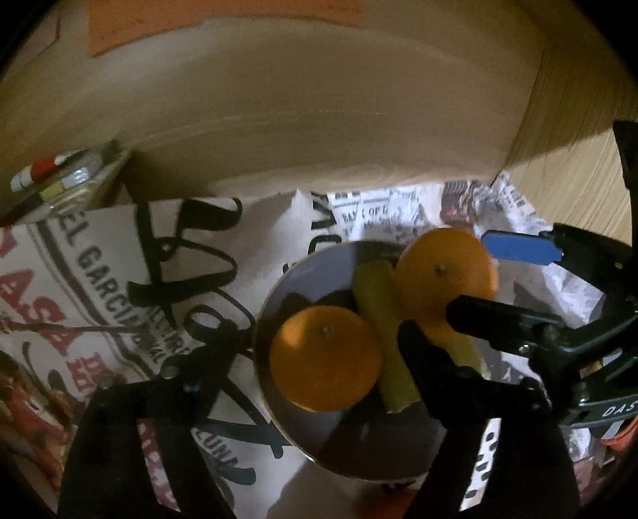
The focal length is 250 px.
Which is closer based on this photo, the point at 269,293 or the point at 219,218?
the point at 219,218

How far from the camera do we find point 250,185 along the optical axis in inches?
8.12

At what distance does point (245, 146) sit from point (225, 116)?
3.2cm

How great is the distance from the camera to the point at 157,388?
6.1 cm

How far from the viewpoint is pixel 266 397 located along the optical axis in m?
0.125

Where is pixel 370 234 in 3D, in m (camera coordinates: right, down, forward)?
(0.056, -0.024, 0.263)

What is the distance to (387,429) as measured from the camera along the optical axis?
0.125m

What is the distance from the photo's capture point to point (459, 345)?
0.446 feet

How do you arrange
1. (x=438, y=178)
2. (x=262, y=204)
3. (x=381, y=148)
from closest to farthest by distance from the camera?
(x=262, y=204)
(x=381, y=148)
(x=438, y=178)

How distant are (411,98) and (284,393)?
0.865 feet

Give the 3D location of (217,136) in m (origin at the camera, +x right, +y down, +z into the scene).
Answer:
(-0.078, -0.093, 0.162)

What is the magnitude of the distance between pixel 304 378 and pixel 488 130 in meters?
0.368

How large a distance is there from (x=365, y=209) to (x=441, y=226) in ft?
0.369

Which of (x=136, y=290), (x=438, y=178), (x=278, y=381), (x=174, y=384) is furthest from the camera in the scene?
(x=438, y=178)

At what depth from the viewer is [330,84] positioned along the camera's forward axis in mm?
161

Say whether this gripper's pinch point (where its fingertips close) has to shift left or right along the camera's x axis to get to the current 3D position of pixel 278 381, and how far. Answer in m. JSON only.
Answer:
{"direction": "left", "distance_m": 0.022}

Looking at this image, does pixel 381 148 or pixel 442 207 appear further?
pixel 442 207

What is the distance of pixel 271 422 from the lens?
0.425ft

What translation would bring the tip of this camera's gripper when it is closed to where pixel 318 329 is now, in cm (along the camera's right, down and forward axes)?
(0.0, 0.3, -0.5)

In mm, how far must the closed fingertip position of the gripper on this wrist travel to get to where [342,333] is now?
15

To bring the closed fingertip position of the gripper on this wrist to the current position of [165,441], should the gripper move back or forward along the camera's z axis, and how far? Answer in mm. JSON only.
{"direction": "back", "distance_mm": 84}

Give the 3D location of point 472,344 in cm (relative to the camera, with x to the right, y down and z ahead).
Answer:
(10.7, 6.1, 13.9)

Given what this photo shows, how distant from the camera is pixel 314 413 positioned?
12.8cm

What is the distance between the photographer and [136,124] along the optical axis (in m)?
0.122

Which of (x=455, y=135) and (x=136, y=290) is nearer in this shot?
(x=136, y=290)

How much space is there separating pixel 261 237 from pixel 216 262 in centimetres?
4.2

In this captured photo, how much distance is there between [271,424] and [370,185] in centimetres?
24.4
